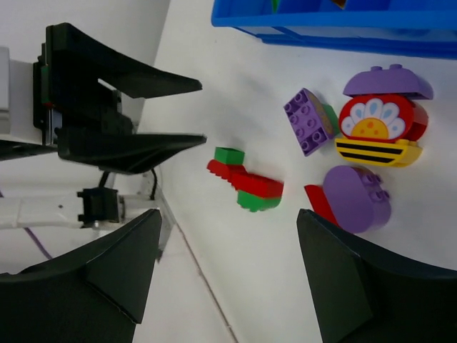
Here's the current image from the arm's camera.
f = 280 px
In a mirror-image copy of this picture, where would the red arched lego at (389, 118) be relative to the purple brick at (311, 125): left or right?
left
From this camera angle, which side of the green lego at (253, 203) should you avoid searching to find the red arched lego at (389, 118): left or right?
left
To put the blue tray at (381, 24) at the image centre by sliding the object itself, should it move left or right?
left
Dragging the blue tray at (381, 24) to the right in the image: toward the centre or away from the centre?
away from the centre
In a nearest-first ordering of the green lego at (253, 203) and the red arched lego at (389, 118) by distance from the camera, would placing the red arched lego at (389, 118) first be wrong or correct?
correct
